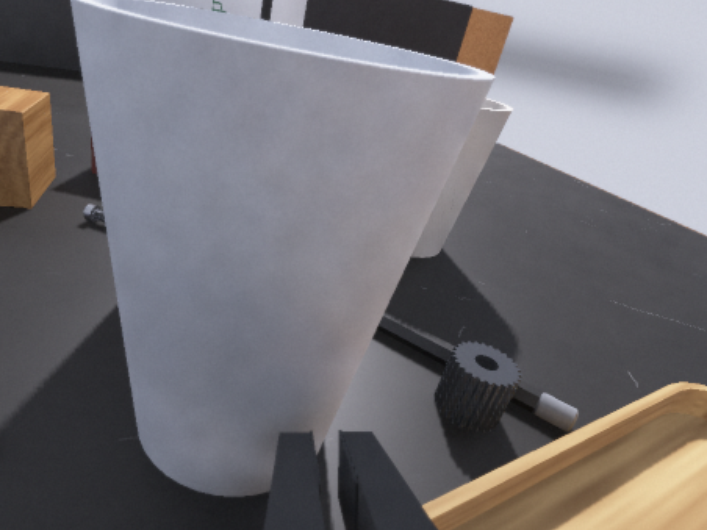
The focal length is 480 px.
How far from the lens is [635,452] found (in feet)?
0.60

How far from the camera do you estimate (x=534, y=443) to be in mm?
179

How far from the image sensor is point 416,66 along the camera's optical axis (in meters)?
0.13

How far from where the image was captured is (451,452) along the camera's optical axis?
16.4 cm

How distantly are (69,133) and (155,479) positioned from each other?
0.33 m

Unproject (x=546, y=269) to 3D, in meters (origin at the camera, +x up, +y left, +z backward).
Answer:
(-0.004, -0.123, -0.329)

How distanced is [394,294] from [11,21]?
58.2 centimetres

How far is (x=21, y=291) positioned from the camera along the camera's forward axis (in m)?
0.18

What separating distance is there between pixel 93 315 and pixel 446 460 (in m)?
0.14

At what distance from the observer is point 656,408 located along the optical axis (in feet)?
0.64

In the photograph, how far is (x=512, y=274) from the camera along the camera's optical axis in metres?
0.31

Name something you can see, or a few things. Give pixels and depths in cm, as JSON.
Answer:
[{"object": "pencil", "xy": [441, 352], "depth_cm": 20.3}, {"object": "gear", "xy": [476, 386], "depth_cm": 16.9}, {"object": "cup", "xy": [255, 216], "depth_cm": 8.0}]

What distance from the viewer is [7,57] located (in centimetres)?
53.7

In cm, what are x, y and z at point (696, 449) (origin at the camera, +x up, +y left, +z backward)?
(-6.9, -12.7, -19.4)
